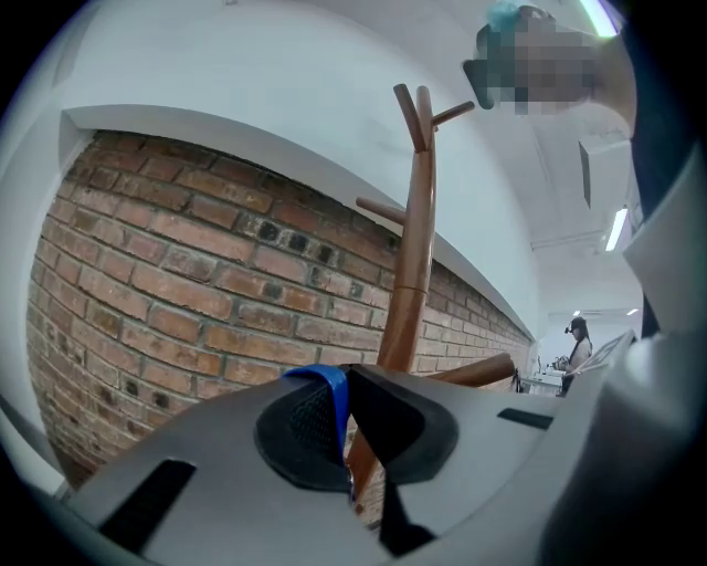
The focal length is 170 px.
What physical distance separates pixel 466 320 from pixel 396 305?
2.554 ft

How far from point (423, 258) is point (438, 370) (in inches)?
24.63

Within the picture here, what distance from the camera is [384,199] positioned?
30.5cm

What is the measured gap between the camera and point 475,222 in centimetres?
50.6

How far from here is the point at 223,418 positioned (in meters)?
0.041

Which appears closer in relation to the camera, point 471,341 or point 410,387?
point 410,387

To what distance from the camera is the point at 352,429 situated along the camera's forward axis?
0.374 metres

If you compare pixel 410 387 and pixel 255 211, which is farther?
pixel 255 211

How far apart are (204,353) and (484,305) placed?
47.80 inches

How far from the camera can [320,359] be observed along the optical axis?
35.8 centimetres

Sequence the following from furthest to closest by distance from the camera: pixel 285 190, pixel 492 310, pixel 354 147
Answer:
1. pixel 492 310
2. pixel 285 190
3. pixel 354 147

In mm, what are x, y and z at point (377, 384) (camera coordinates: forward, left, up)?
(80, -14, -54)

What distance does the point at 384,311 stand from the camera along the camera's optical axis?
456 mm

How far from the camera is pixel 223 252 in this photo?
0.910 ft

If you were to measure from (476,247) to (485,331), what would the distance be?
66.2cm

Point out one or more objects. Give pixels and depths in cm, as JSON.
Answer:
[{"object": "coat rack", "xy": [411, 255], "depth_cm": 14.7}]

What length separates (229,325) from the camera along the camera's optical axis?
0.897ft

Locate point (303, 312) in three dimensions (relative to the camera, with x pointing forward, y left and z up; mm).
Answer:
(348, 104, -63)
